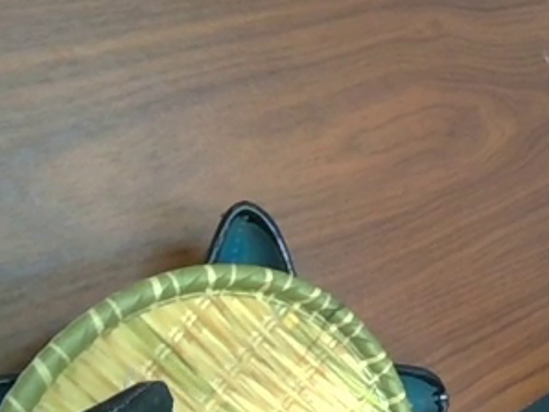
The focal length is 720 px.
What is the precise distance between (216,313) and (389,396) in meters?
0.087

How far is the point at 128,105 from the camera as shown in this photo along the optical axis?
319mm

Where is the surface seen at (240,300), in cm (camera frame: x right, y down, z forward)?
(-1.2, 3.6, 27.6)

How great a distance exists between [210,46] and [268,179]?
64mm

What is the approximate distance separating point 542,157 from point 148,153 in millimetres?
258

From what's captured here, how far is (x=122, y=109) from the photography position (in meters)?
0.317

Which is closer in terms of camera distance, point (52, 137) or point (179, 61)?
point (52, 137)

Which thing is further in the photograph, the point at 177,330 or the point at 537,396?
the point at 537,396

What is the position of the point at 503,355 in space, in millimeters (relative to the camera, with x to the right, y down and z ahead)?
(135, 88, 405)

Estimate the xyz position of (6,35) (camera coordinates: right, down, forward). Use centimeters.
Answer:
(-9.9, -6.3, 30.1)

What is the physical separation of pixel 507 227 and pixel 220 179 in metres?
0.188

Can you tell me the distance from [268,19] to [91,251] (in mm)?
141

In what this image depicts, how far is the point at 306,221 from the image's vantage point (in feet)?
1.155

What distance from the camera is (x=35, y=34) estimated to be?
0.306 metres

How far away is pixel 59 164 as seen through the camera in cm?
30.1

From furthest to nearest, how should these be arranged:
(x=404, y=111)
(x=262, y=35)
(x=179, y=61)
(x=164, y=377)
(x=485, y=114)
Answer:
(x=485, y=114) > (x=404, y=111) > (x=262, y=35) > (x=179, y=61) > (x=164, y=377)

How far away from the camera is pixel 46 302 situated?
0.948 feet

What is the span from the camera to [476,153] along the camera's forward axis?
41.8cm

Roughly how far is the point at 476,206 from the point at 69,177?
22.5 cm

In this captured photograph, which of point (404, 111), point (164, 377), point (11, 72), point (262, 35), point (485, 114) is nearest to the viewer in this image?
point (164, 377)

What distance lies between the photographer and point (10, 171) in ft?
0.959

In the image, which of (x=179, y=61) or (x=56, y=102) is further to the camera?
(x=179, y=61)

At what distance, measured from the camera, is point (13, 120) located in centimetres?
29.6
